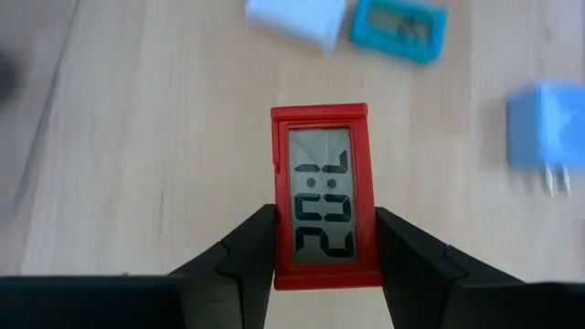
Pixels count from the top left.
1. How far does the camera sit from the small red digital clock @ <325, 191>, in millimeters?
99
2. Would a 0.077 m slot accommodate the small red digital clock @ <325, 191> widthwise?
yes
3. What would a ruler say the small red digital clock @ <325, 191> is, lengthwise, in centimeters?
6.1
